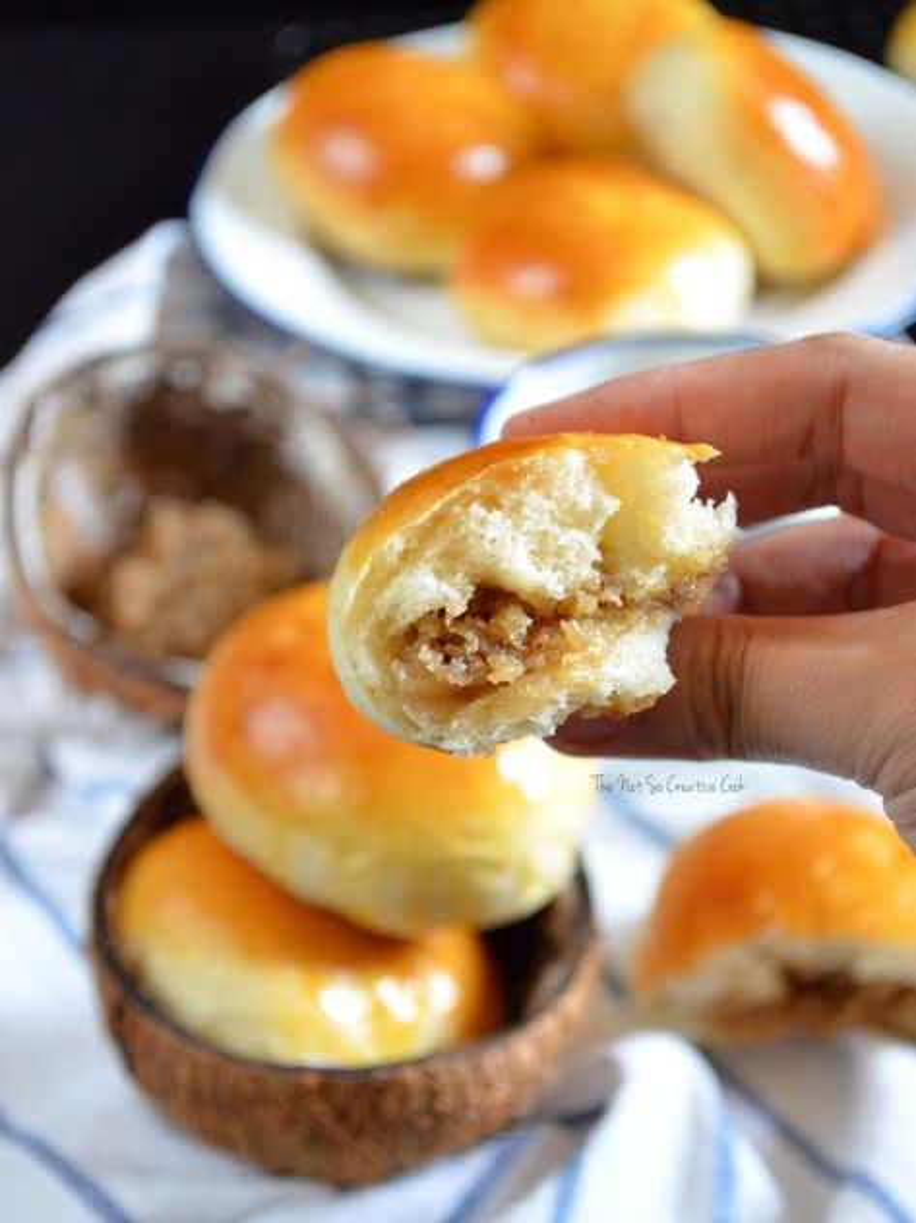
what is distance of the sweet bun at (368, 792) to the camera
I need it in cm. 58.4 centimeters
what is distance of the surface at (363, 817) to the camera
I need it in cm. 58.1 centimeters
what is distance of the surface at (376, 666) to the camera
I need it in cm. 49.3 centimeters
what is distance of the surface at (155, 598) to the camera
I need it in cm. 72.8 centimeters
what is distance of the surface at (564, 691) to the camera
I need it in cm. 49.3 centimeters
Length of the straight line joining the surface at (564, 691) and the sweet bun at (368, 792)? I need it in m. 0.102 meters
